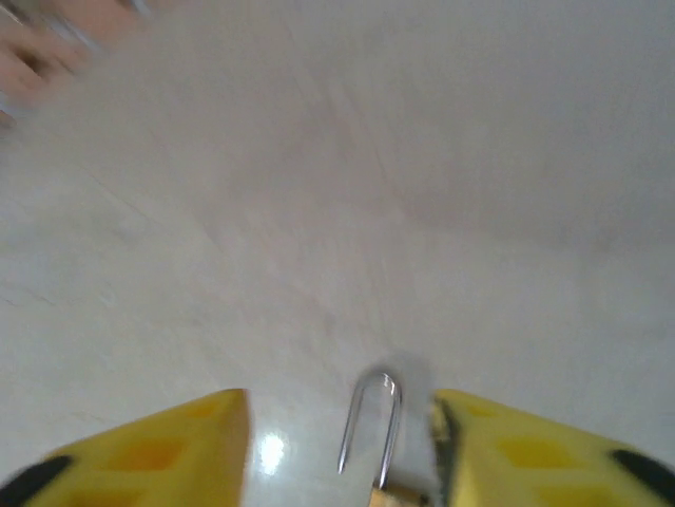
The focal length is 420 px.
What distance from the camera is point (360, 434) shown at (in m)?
0.21

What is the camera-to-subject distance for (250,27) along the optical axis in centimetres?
21.3

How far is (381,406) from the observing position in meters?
0.21

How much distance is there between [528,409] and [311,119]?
17.5 centimetres

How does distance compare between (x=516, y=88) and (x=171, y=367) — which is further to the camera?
(x=171, y=367)

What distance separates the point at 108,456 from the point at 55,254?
0.21 m

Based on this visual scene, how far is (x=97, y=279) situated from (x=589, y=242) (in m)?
0.25

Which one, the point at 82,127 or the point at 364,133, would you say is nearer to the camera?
the point at 364,133

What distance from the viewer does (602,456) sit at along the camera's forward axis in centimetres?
6.3

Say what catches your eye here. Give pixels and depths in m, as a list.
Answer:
- silver shackle [392, 424]: 0.205 m

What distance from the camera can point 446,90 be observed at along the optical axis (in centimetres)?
19.6

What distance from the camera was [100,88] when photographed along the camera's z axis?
0.753 feet

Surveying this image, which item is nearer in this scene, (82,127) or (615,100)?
(615,100)

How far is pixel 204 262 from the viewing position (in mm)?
221

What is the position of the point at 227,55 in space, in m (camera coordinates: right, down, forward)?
(-0.055, -0.104, 0.216)

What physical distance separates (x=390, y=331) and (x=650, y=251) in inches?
4.76

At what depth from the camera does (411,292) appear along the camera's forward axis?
20.2 centimetres

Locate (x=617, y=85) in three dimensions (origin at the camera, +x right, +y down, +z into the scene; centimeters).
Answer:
(12.7, -7.6, 18.3)
